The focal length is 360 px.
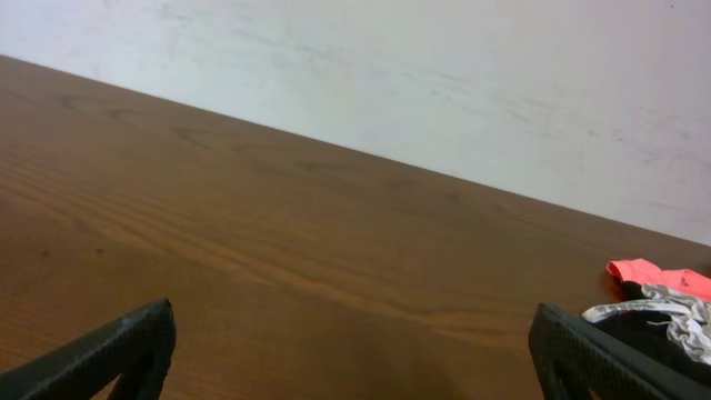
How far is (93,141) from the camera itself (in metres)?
0.463

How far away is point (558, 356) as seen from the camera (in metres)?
0.083

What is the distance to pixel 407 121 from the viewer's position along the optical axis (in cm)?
58.3

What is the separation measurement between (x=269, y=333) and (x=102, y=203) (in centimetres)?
23.1

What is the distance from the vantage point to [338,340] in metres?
0.289

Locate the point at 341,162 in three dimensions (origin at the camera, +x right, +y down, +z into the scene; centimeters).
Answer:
(-1.7, -5.6, 56.5)

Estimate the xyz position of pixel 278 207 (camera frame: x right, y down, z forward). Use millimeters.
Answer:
(-88, 10, 428)

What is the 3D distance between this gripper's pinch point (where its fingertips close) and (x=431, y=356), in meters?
0.231

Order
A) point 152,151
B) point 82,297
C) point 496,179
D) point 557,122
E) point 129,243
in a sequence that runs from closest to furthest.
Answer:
point 82,297, point 129,243, point 152,151, point 557,122, point 496,179

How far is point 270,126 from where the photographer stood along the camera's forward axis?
62.6 cm

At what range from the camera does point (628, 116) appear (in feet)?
1.722

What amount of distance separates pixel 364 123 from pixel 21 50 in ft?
2.073

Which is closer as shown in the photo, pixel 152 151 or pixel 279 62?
pixel 152 151

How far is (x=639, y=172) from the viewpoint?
56.0 centimetres

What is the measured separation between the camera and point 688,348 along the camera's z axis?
32.0 cm

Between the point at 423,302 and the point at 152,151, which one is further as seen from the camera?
the point at 152,151

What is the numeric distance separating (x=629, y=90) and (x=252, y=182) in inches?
21.35

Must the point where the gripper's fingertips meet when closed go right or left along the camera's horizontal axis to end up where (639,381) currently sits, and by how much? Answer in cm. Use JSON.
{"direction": "right", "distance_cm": 4.9}

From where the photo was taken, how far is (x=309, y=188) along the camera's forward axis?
0.478m

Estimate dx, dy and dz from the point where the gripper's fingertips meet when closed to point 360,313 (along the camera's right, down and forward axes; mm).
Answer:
(7, 67, 223)

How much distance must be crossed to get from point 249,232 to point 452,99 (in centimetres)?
36.9

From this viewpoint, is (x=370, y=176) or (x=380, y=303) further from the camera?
(x=370, y=176)

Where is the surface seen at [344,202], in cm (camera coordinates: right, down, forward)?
(-0.9, 0.5, 46.7)

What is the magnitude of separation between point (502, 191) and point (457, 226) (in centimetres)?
17.6

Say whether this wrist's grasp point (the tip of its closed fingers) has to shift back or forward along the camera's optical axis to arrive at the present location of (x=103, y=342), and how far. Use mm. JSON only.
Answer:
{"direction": "back", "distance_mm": 25}

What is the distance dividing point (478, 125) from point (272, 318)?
43.5 centimetres

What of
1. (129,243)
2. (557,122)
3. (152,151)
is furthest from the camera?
(557,122)
